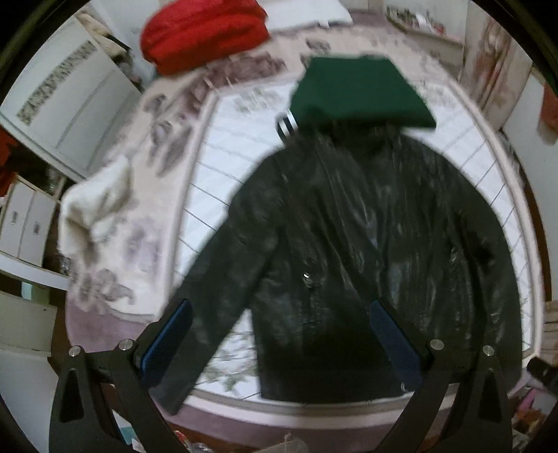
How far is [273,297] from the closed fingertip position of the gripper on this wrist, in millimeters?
210

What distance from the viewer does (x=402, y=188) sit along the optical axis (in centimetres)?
33.4

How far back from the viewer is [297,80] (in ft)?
1.663

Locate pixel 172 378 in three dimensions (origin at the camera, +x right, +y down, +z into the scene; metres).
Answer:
(-0.205, 0.277, 0.312)

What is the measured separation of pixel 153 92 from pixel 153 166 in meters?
0.631

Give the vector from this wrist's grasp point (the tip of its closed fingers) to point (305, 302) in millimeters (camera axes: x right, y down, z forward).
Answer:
(42, 67, 187)

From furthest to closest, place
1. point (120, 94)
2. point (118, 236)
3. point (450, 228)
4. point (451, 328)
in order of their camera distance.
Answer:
point (120, 94) > point (118, 236) > point (450, 228) > point (451, 328)

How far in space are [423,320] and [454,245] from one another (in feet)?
0.464

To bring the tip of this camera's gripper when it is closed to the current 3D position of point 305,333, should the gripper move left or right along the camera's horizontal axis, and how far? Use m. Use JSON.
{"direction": "right", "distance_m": 0.041}

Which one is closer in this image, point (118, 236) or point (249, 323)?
point (249, 323)

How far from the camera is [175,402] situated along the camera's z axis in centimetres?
29.1

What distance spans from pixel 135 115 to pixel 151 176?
547 millimetres

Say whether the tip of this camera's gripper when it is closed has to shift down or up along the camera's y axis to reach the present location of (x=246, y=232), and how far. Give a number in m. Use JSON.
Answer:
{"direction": "up", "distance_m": 0.041}

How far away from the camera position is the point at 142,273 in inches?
16.80

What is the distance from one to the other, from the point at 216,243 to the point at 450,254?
1.368 feet

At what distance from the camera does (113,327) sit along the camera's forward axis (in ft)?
1.352

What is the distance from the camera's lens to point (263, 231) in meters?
0.361

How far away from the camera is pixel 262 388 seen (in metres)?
0.280

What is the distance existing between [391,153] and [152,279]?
0.567 metres

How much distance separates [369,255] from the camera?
314mm

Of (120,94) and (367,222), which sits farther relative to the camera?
(120,94)

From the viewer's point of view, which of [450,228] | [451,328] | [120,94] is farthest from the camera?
[120,94]

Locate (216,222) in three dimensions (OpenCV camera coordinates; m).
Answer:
(-0.120, -0.027, 0.404)

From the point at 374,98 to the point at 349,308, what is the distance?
0.407 meters

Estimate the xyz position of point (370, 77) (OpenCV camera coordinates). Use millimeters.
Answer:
(213, -366, 363)

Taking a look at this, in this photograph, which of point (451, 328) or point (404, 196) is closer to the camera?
point (451, 328)

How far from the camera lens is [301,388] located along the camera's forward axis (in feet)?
0.878
